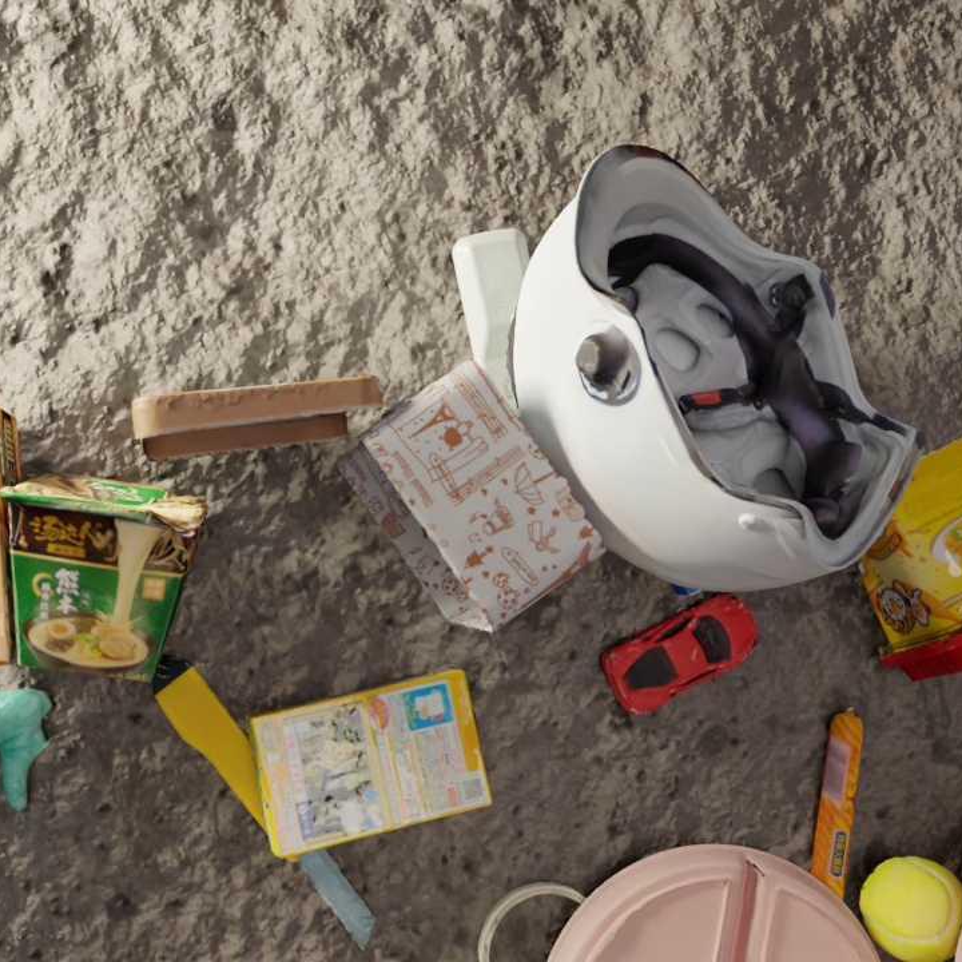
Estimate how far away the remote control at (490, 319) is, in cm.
80.3
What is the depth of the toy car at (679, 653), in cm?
79.5
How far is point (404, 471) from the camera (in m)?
0.643
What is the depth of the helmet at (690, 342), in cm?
70.5
